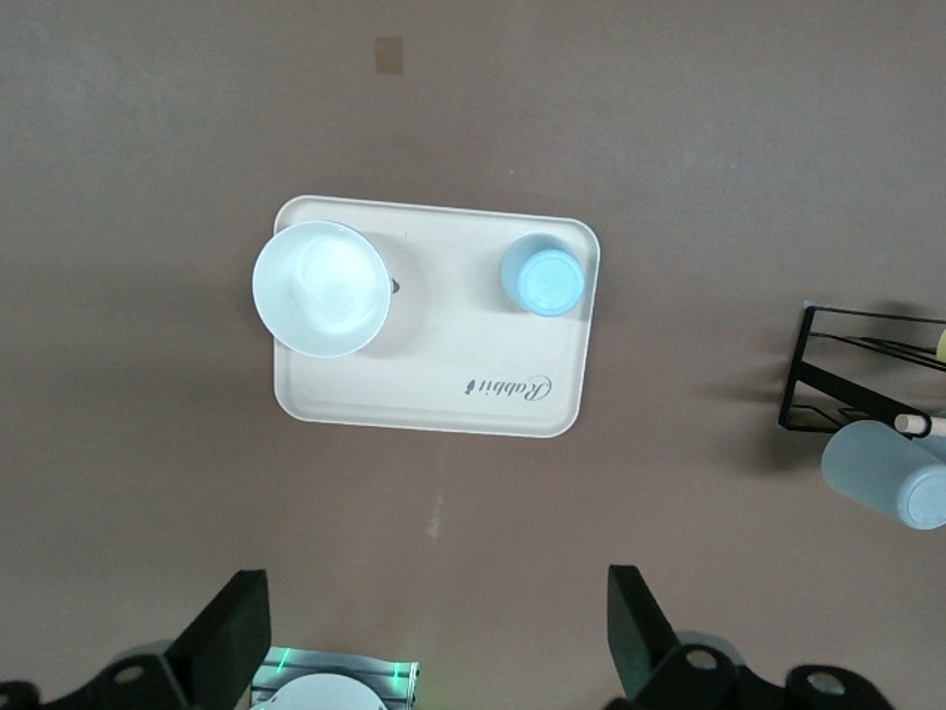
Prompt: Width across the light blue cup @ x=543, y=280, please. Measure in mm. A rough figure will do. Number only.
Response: 58

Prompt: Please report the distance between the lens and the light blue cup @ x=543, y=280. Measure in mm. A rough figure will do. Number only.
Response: 463

